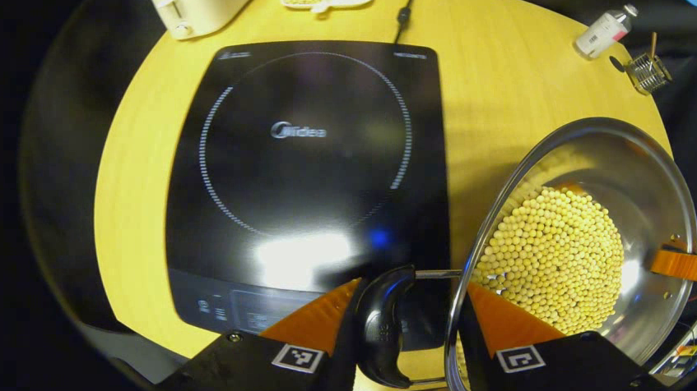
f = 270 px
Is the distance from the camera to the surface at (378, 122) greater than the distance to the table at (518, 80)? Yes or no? no
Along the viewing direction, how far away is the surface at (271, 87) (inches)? 9 inches
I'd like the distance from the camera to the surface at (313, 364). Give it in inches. 3 inches
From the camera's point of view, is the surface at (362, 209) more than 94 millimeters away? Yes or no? yes
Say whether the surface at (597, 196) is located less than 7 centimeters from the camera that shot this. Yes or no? no
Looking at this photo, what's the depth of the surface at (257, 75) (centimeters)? 24 centimeters
